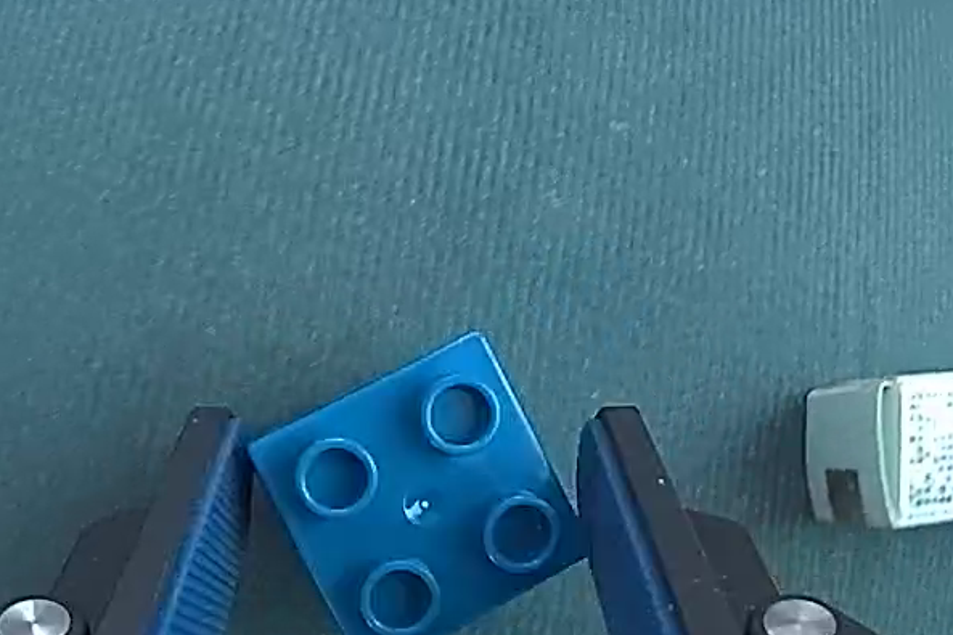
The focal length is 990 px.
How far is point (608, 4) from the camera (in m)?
0.169
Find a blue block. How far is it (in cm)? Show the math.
Position in the image: (417, 499)
Opposite edges: (303, 562), (538, 441)
Apparent size = √((538 − 303)² + (562 − 441)²) = 264 px
Actual size ≈ 3.1 cm
Depth = focal length × actual size / apparent size = 990 × 3.1 / 264 = 11.6 cm
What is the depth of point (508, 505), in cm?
10.9
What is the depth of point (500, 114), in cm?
16.0
